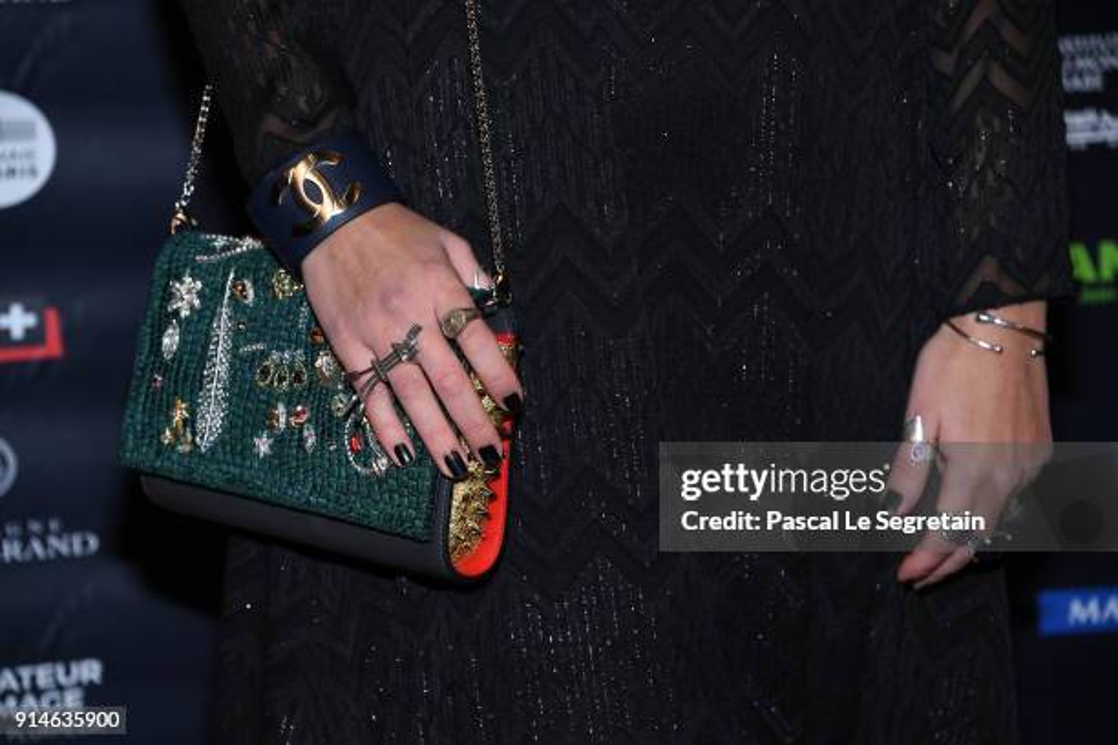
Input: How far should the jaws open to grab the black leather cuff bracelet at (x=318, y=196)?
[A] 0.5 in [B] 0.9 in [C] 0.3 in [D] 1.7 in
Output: D
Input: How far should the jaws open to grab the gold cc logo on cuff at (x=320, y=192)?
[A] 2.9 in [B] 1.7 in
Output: B
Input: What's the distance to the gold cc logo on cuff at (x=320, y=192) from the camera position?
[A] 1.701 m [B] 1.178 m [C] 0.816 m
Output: B
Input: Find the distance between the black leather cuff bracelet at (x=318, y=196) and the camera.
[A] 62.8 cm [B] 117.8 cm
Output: B
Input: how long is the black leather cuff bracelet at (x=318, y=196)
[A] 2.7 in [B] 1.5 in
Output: A
